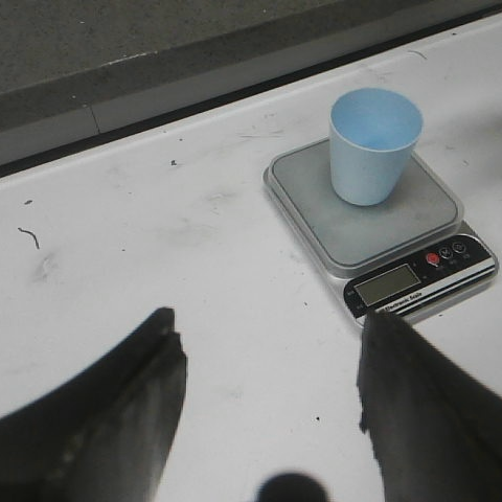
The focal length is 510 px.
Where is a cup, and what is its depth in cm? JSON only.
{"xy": [375, 122], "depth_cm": 44.2}
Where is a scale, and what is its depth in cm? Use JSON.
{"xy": [404, 255], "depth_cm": 44.8}
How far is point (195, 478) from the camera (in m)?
0.362
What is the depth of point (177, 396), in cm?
11.2
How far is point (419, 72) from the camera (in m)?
0.644
